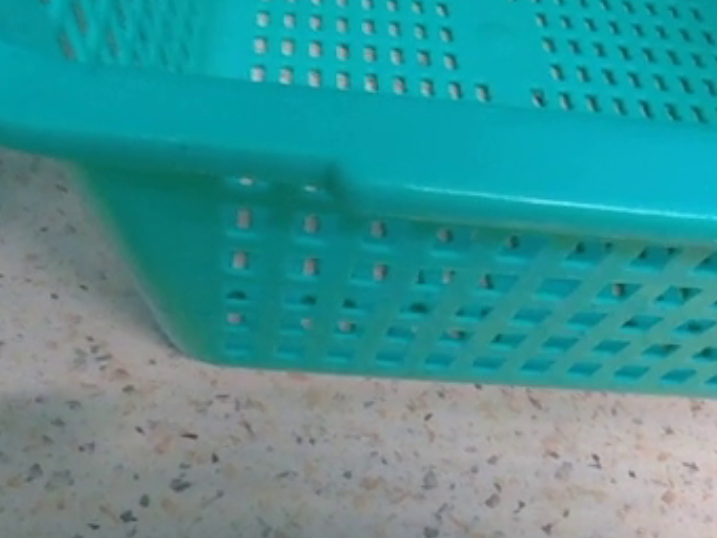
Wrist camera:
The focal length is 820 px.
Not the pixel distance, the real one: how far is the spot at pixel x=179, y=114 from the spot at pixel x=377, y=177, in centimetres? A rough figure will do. 2
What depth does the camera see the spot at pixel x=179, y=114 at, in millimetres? 88
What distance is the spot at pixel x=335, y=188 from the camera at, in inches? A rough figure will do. 4
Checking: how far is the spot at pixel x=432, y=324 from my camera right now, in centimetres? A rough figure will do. 16
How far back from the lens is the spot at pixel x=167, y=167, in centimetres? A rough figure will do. 9
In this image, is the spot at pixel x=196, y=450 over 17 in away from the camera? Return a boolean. false
